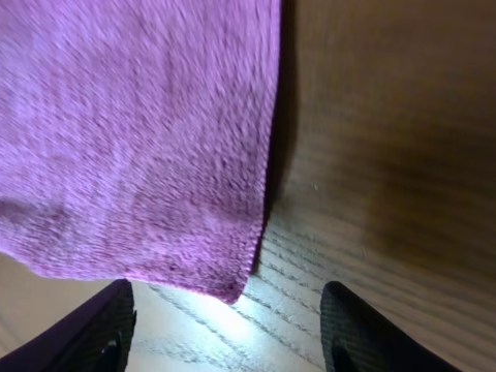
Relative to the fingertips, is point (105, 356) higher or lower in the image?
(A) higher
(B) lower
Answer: B
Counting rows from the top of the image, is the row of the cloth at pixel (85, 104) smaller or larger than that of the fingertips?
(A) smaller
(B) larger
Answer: A
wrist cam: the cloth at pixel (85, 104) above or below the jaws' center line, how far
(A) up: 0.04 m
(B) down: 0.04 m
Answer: A
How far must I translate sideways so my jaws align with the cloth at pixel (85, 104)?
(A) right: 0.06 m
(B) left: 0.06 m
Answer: B
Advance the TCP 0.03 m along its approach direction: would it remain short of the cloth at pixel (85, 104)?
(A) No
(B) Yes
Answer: B
